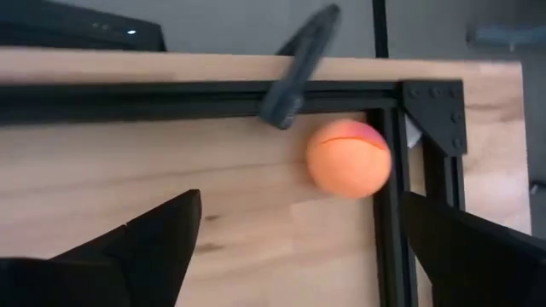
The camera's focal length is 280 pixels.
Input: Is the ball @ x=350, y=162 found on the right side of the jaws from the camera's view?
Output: Yes
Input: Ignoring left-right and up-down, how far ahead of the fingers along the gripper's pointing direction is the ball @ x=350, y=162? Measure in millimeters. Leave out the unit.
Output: 57
